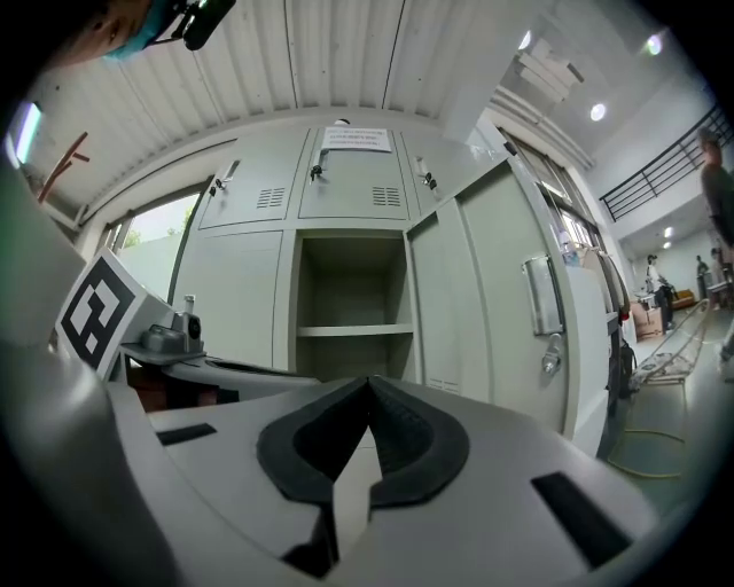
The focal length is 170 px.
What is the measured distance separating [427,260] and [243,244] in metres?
0.40

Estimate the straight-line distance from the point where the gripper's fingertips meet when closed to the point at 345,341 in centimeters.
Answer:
60.7

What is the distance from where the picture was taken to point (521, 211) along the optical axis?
17.1 cm

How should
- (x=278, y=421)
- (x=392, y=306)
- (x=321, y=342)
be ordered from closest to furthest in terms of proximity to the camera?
(x=278, y=421) < (x=392, y=306) < (x=321, y=342)

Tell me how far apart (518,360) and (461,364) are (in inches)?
3.40

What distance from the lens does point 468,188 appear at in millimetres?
233

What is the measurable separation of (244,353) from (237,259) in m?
0.20

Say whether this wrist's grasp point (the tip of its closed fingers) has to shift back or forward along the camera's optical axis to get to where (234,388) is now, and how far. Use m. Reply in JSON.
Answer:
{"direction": "back", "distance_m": 0.032}

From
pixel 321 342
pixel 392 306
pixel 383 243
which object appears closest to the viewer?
pixel 383 243

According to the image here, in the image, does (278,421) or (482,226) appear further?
(482,226)

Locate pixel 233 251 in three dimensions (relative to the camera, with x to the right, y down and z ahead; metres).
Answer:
(-0.306, -0.091, 0.326)

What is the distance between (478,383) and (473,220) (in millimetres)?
247

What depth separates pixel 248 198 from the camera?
1.192ft

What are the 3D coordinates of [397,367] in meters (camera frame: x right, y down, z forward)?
(0.088, 0.240, 0.523)

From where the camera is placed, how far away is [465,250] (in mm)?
244

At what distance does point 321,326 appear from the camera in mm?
704

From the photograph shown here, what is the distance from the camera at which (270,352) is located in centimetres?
28.8

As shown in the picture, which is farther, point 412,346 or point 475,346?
point 412,346

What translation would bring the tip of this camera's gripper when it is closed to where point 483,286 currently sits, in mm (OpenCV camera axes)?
(174, -62, 121)

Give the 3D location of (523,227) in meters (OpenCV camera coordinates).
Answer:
(0.197, -0.083, 0.171)

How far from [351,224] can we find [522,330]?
14.33 inches

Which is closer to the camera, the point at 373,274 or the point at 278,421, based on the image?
the point at 278,421

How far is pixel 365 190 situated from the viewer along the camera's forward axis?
1.309 ft

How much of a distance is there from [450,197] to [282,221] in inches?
13.77

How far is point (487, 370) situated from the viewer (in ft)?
0.65

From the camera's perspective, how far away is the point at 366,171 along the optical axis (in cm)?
41.8

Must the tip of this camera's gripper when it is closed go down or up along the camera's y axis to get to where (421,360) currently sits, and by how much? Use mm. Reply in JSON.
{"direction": "down", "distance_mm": 78}
